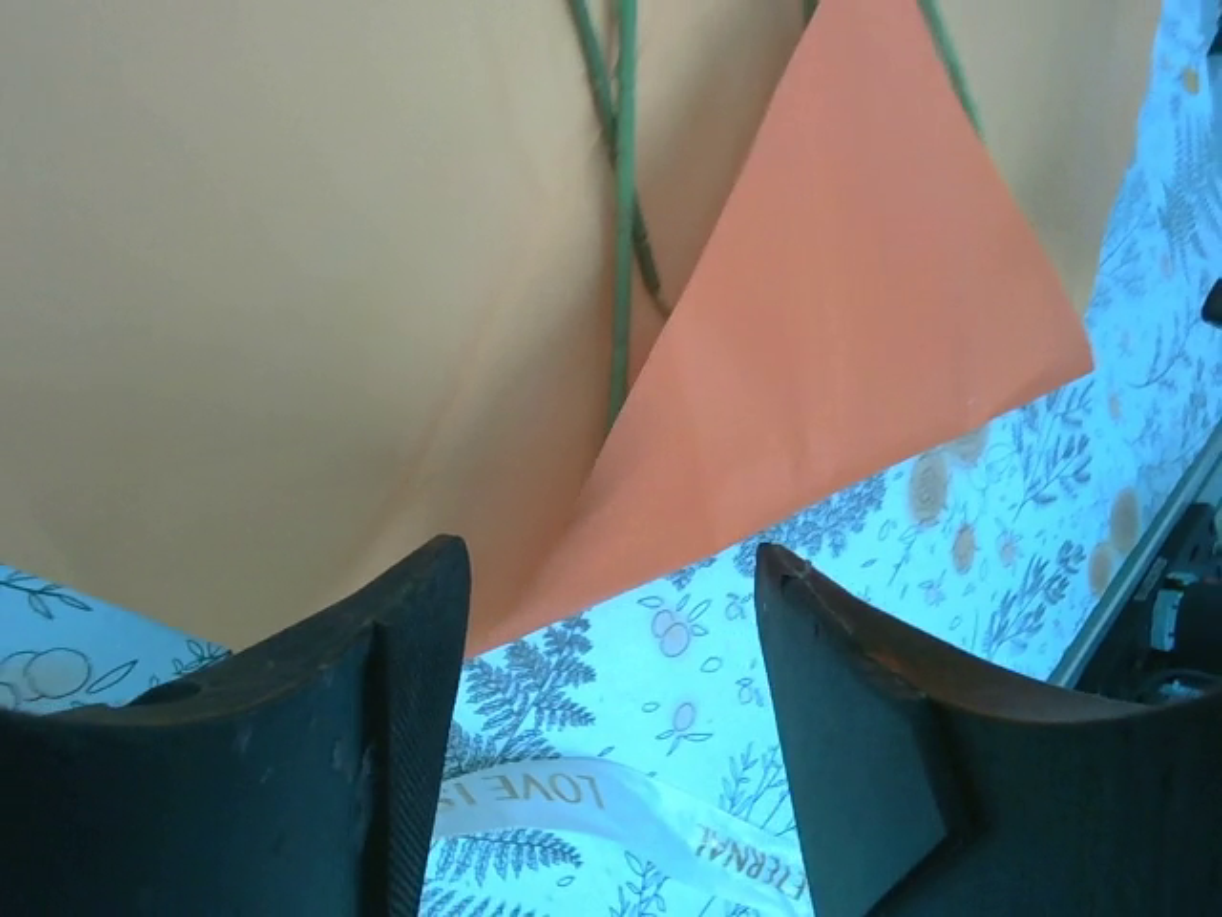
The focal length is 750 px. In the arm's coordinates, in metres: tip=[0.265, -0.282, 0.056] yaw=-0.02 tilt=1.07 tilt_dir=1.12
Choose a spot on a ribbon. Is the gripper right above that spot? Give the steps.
Ribbon: at (573, 799)
Going straight down, the gripper lands at: (499, 542)
Offset right in the picture ≈ 0.025 m
Offset up in the picture ≈ -0.071 m
Picture right, in the arm's axes = (cos(yaw), sin(yaw)) = (cos(-0.02), sin(-0.02)) = (1.000, -0.020)
Picture up, in the arm's axes = (-sin(yaw), cos(yaw)) = (0.020, 1.000)
Move = offset right × picture right + offset up × picture up = 0.025 × (1.000, -0.020) + (-0.071) × (0.020, 1.000) = (0.024, -0.071) m
New position = tip + move = (0.265, -0.282) + (0.024, -0.071) = (0.289, -0.353) m
Length of the move = √(0.024² + (-0.071)²) = 0.075 m
Lined up (within 0.02 m)? 0.075 ≥ 0.02, so no
